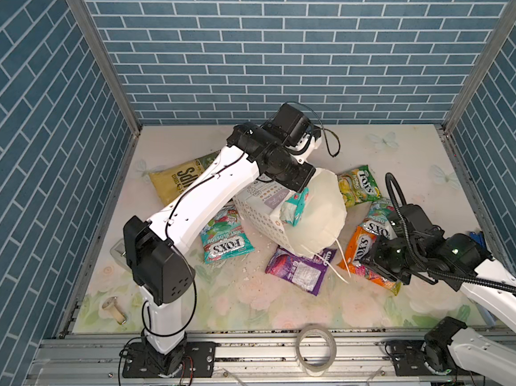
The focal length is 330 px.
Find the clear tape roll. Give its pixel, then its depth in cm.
(315, 368), 70.5 cm
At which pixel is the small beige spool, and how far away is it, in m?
(111, 304), 0.812 m
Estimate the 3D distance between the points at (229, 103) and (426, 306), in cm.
88.0
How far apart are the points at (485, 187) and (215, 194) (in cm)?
95.7
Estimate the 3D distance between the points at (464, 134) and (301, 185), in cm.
82.8
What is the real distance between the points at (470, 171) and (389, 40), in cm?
55.3
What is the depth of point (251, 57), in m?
1.046
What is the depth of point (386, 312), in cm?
82.6
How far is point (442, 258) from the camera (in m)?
0.536
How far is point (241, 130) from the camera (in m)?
0.552
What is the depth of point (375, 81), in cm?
111.8
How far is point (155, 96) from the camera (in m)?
1.179
